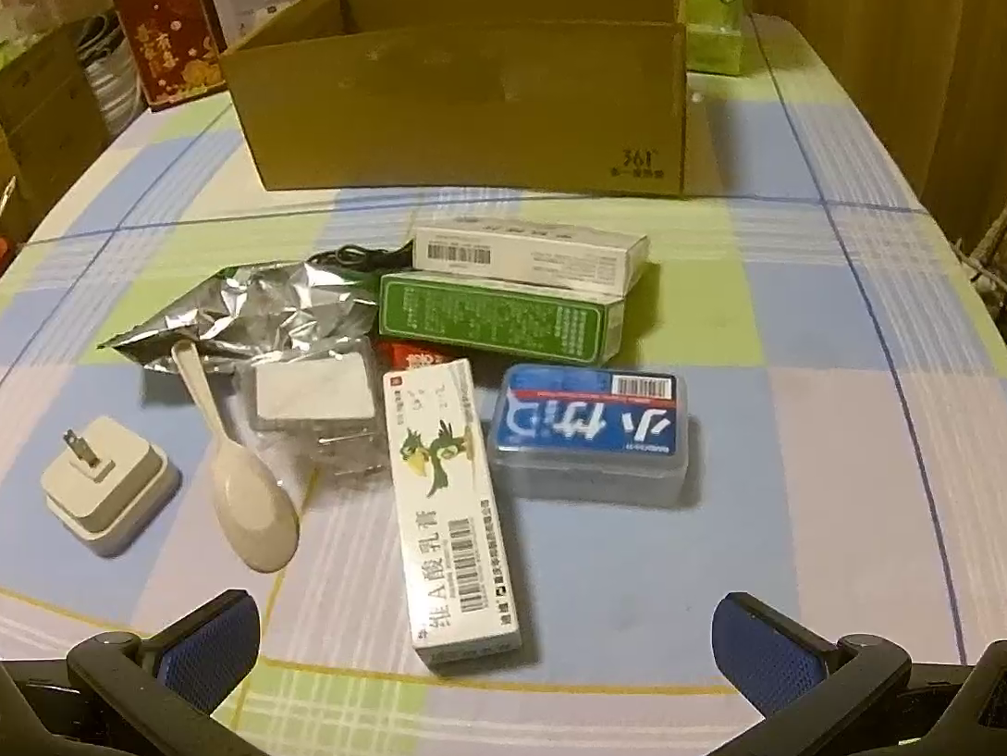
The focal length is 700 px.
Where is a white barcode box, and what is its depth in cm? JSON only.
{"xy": [460, 590], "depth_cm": 24.9}
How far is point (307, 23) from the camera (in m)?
0.53
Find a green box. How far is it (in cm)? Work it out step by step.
Position in the image: (485, 315)
Edges: (496, 351), (505, 281)
Size in pixels = sqrt((505 - 496)^2 + (351 - 281)^2) = 71 px
Real size: about 3.3 cm
Distance from the camera = focal length * real size / size in pixels = 700 * 3.3 / 71 = 32.5 cm
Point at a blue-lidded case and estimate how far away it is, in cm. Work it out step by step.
Position in the image: (572, 431)
Edges: (491, 427), (687, 441)
Size in pixels = sqrt((687 - 491)^2 + (441 - 427)^2) = 196 px
Real size: about 8.3 cm
Distance from the camera = focal length * real size / size in pixels = 700 * 8.3 / 196 = 29.6 cm
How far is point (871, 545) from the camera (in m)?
0.27
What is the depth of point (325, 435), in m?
0.30
